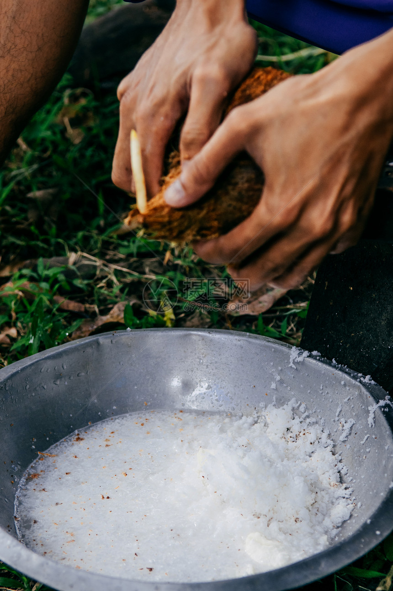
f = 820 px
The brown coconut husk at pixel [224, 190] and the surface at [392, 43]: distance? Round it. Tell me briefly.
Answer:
roughly 0.14 metres
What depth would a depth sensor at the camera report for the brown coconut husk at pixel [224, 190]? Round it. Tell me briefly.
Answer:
Around 0.55 metres.
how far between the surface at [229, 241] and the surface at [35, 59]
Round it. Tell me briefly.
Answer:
Roughly 0.32 metres.
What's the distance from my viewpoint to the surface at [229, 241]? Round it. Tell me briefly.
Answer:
0.57 metres.
